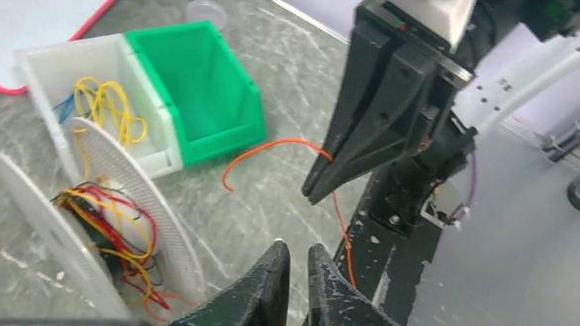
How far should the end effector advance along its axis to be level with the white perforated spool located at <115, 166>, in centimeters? 15.6
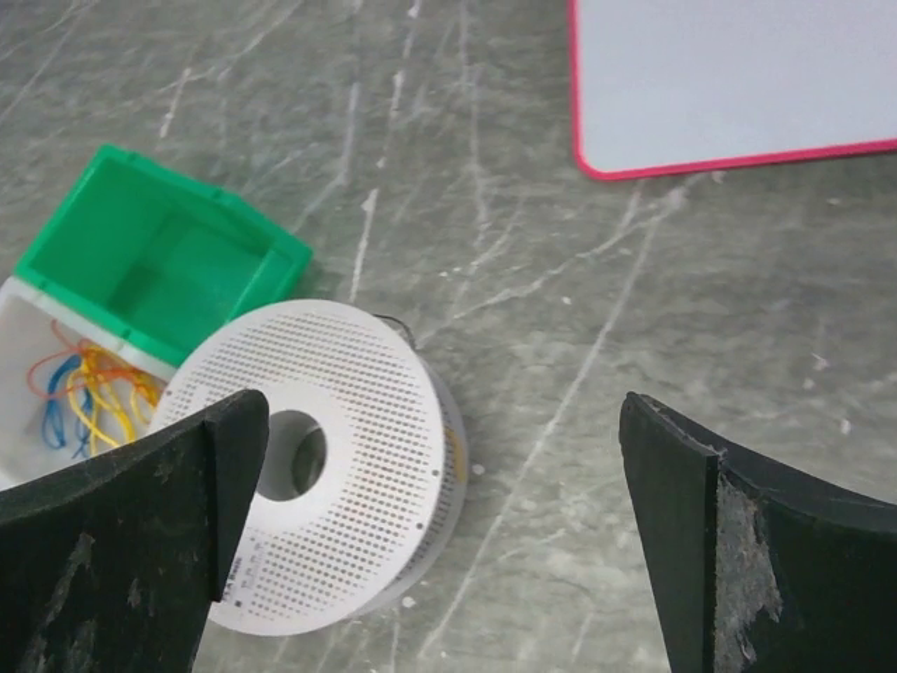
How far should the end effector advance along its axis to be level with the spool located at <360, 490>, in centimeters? 7.5
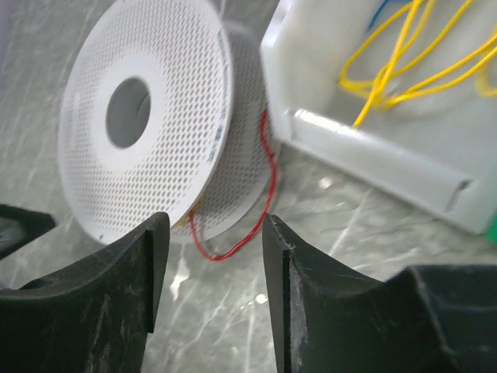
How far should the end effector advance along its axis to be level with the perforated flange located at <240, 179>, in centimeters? 9.3
